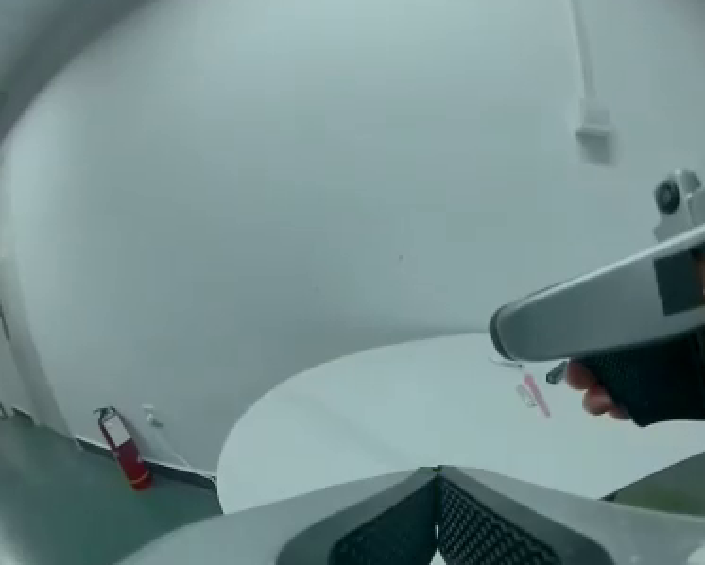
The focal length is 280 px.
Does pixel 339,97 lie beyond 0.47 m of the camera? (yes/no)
yes

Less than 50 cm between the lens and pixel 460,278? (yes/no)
no

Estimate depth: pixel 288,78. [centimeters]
77.3 cm or so.

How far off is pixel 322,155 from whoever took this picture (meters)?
Its depth is about 0.782 m.

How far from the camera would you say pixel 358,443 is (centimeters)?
About 38.1 cm from the camera.

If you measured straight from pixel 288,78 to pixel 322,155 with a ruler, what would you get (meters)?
Somewhere around 0.264 m.

